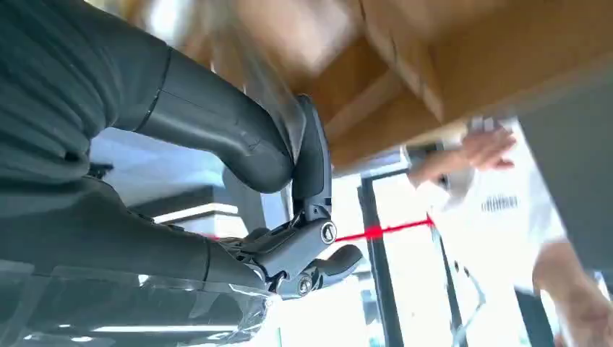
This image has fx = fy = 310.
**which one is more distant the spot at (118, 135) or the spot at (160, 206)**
spot at (160, 206)

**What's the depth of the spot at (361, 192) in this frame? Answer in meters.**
3.46

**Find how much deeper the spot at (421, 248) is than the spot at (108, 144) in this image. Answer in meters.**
1.17

